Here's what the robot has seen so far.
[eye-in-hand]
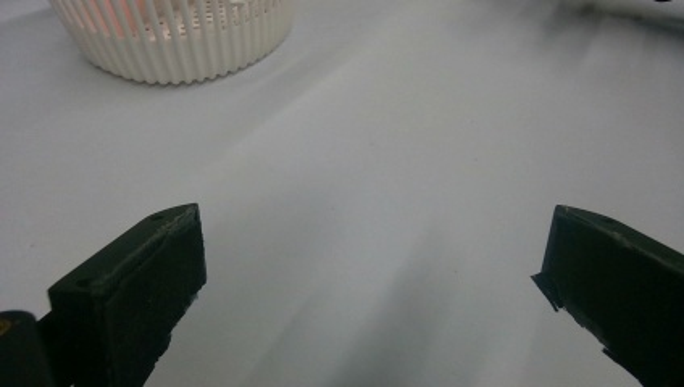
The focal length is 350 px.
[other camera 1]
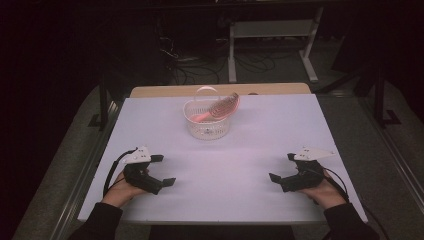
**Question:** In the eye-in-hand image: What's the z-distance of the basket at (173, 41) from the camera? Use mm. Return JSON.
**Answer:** {"estimate_mm": 189}

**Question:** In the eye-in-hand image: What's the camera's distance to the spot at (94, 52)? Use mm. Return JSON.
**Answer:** {"estimate_mm": 201}

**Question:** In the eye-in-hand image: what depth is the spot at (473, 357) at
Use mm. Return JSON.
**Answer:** {"estimate_mm": 137}

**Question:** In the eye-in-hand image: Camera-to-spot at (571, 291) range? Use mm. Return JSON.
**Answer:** {"estimate_mm": 80}

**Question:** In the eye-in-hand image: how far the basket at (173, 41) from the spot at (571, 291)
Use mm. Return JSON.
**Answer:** {"estimate_mm": 210}

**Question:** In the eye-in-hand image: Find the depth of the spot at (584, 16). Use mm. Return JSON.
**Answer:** {"estimate_mm": 353}

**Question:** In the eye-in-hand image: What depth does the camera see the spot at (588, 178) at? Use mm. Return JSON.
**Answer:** {"estimate_mm": 208}

